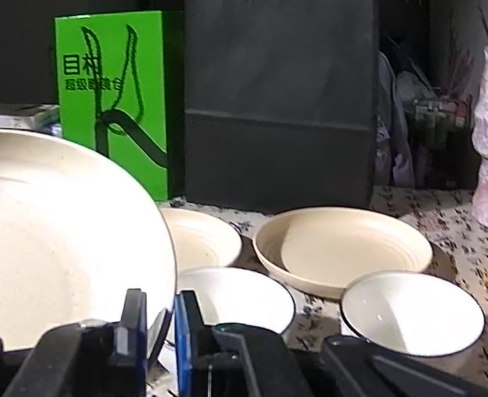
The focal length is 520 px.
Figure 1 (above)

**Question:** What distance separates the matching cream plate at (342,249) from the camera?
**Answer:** 0.604 m

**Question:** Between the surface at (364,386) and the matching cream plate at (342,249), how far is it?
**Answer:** 0.540 m

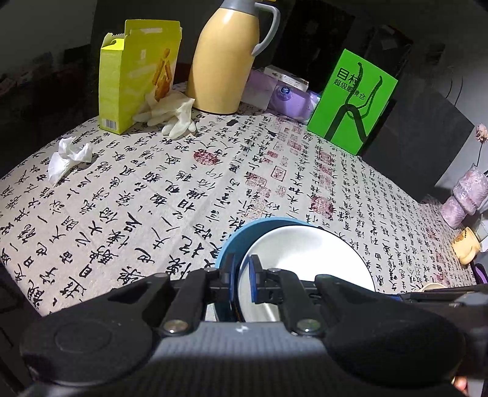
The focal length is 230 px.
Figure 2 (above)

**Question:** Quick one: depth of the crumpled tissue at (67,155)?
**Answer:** 0.248 m

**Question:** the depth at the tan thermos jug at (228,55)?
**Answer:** 0.415 m

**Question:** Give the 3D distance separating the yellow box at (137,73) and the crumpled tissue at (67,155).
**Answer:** 0.182 m

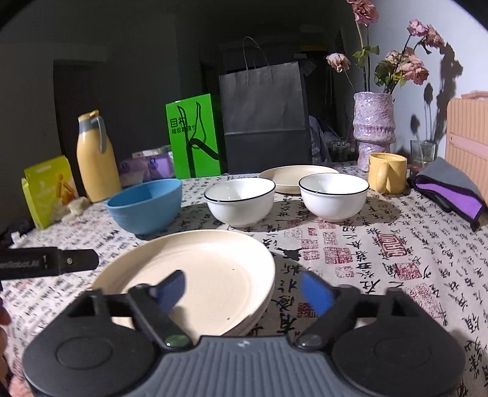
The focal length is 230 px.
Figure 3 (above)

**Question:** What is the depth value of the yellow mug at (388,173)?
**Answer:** 0.407 m

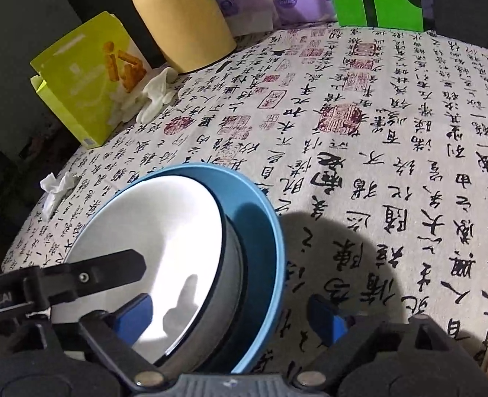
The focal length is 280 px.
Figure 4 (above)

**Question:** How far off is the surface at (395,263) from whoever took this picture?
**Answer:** 0.163 m

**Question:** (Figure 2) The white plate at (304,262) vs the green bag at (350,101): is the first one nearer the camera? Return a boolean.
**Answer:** true

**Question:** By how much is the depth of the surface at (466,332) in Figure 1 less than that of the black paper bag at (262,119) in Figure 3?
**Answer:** 0.245 m

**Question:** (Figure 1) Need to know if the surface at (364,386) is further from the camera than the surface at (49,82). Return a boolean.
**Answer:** false

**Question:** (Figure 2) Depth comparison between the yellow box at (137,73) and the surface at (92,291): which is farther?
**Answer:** the yellow box at (137,73)

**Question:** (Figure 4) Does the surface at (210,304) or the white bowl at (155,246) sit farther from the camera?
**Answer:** the white bowl at (155,246)

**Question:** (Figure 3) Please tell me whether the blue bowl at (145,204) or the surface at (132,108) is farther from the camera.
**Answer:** the surface at (132,108)

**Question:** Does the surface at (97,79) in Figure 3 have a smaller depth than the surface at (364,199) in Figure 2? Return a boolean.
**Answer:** false

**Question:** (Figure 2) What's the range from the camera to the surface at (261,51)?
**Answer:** 0.422 m

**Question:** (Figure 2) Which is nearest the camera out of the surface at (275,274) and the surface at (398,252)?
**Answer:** the surface at (275,274)

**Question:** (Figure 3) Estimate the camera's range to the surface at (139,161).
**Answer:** 0.793 m

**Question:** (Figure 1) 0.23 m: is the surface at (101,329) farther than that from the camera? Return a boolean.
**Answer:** false

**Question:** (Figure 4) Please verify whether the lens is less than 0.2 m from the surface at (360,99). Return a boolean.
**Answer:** false

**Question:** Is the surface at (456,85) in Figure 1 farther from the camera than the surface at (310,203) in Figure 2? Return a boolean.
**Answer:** true

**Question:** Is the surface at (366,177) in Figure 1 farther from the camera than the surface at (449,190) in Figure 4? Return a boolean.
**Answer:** true

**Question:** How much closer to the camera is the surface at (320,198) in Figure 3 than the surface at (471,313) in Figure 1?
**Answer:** 0.070 m

